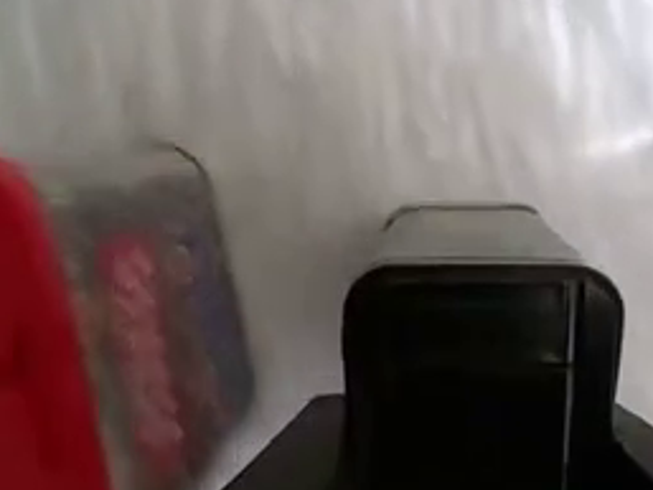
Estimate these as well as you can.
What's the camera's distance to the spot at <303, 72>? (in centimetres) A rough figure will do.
about 17 centimetres

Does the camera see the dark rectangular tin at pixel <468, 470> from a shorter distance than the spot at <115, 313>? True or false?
true

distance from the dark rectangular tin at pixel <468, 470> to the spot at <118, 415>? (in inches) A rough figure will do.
about 2 inches

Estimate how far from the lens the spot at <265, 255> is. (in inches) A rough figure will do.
about 7 inches

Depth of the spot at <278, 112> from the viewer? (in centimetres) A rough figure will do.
about 17 centimetres

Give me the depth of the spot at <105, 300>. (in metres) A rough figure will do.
about 0.11 metres

